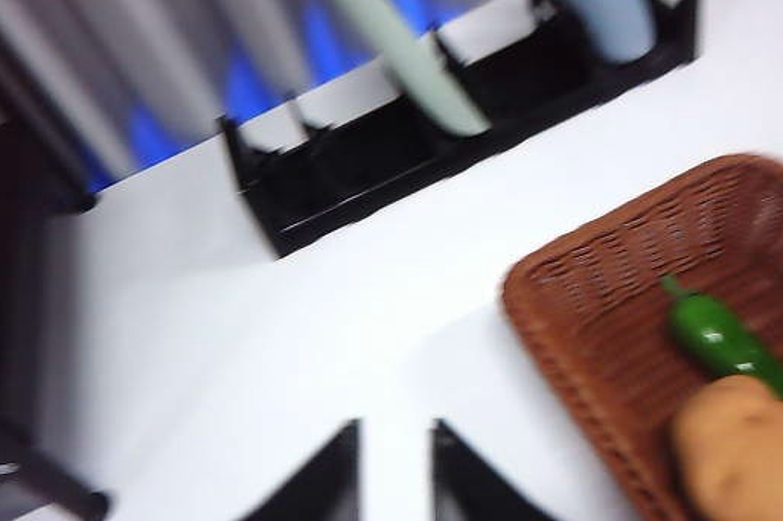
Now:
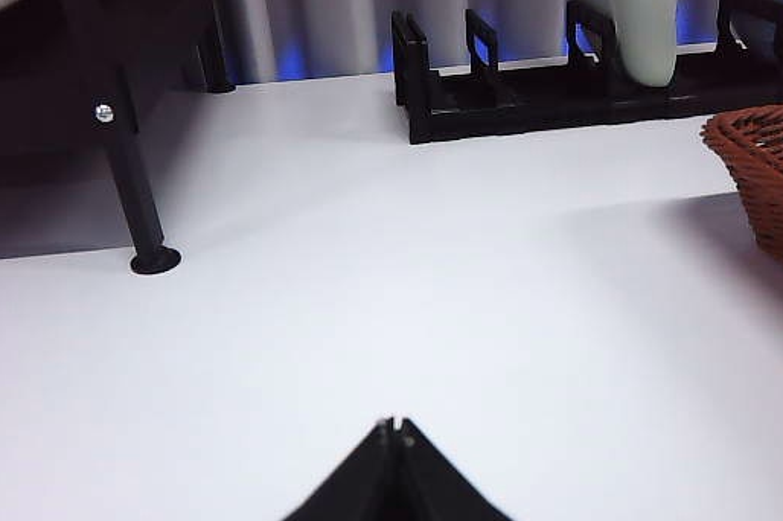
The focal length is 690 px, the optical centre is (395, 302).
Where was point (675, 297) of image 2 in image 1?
[506, 441]
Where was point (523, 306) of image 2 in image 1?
[391, 484]
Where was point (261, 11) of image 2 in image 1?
[91, 115]
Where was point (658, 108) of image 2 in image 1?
[487, 144]
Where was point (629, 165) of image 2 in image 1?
[466, 243]
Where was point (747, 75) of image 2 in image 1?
[561, 82]
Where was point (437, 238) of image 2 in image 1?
[315, 402]
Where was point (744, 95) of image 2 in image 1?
[561, 107]
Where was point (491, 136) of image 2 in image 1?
[343, 223]
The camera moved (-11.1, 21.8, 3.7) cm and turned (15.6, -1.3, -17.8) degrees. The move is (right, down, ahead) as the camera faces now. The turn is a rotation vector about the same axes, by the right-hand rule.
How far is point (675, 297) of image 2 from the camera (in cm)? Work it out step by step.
Same point in image 1: (506, 441)
Lens distortion: small
Corrected for the turn = (506, 441) rotated by (-15.6, 1.3, 17.8) degrees = (450, 686)
Disparity in y = 686 − 297 = 389 px
Pixels from centre = 686 − 302 = 384 px
Depth = (focal length × move down − pixels from centre × move ahead) / disparity = (690 × 21.8 − 384 × 3.7) / 389 = (15042 − 1420.8) / 389 = 13621.2 / 389 = 35.0 cm
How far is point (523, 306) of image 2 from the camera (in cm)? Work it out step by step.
Same point in image 1: (391, 484)
Lens distortion: small
Corrected for the turn = (391, 484) rotated by (-15.6, 1.3, 17.8) degrees = (314, 694)
Disparity in y = 694 − 306 = 388 px
Pixels from centre = 694 − 302 = 392 px
Depth = (focal length × move down − pixels from centre × move ahead) / disparity = (690 × 21.8 − 392 × 3.7) / 388 = (15042 − 1450.4) / 388 = 13591.6 / 388 = 35.0 cm
